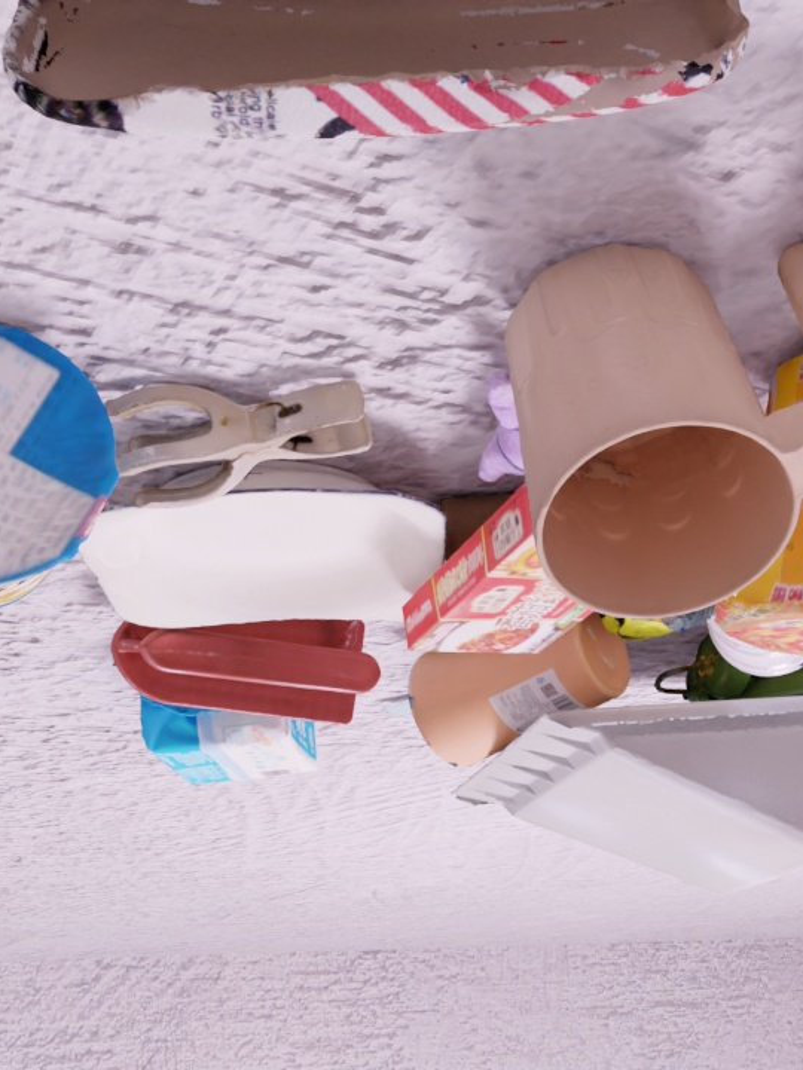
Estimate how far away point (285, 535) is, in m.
0.628
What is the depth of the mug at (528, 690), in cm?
84.1
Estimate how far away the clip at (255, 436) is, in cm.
55.8
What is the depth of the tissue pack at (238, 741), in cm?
87.5
